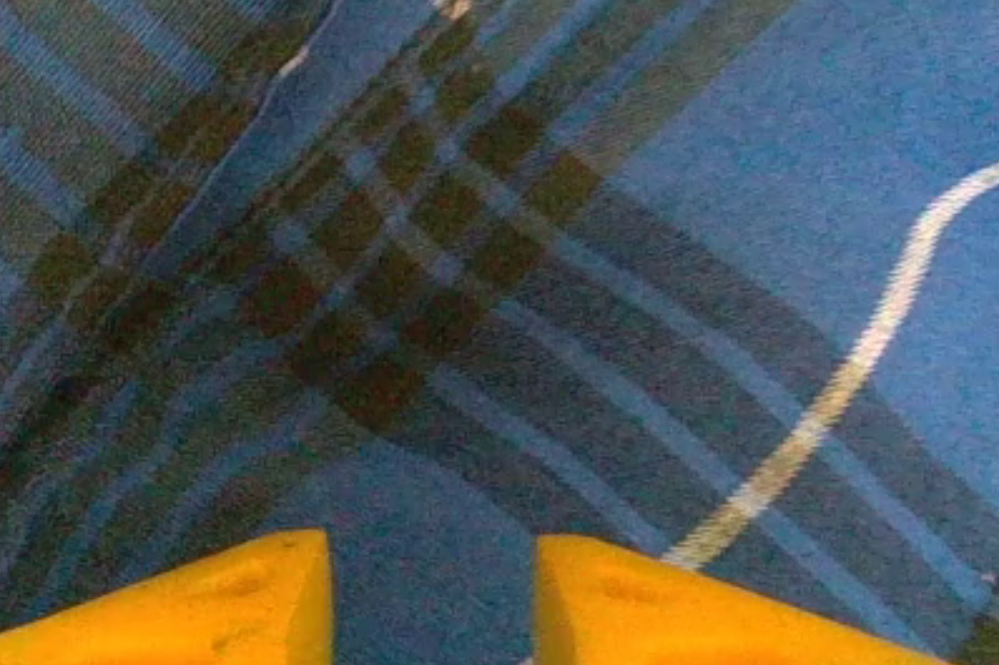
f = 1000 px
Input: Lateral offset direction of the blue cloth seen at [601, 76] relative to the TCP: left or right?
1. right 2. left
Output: 1
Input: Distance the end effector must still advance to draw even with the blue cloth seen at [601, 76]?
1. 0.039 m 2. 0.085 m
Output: 1
